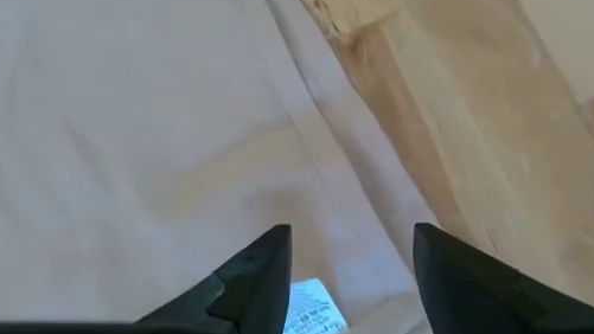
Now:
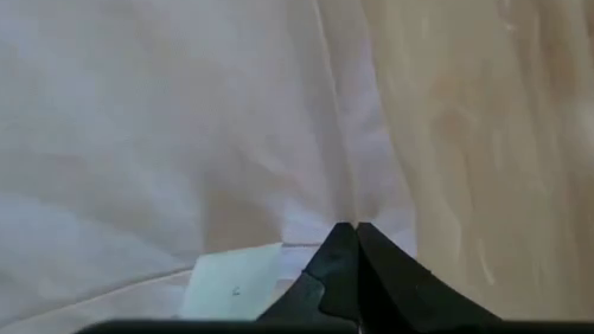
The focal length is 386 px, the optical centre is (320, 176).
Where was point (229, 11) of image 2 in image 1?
[364, 202]
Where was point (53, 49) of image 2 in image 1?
hidden
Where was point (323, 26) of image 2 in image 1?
[439, 195]
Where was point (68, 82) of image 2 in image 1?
hidden
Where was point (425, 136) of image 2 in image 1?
[555, 269]
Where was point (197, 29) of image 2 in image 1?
[344, 221]
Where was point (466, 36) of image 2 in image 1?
[569, 170]
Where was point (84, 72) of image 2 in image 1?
hidden
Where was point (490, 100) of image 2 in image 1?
out of view
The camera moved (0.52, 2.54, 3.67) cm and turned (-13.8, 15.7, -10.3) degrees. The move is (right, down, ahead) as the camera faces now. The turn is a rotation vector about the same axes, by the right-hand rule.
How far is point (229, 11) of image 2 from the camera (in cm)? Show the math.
Match in image 1: (364, 202)
Lens distortion: small
Corrected for the turn = (364, 202) rotated by (13.8, -15.7, 10.3) degrees = (261, 106)
Disparity in y = 106 - 11 = 95 px
Pixels from centre = 106 - 176 = -70 px
Depth = (focal length * move down - pixels from centre * move ahead) / disparity = (386 * 2.54 - (-70) * 3.67) / 95 = (980.44 - (-256.9)) / 95 = 1237.34 / 95 = 13.0 cm
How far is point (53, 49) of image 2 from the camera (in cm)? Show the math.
Match in image 1: hidden, so can't triangulate
Depth by eye ~ 11.5 cm
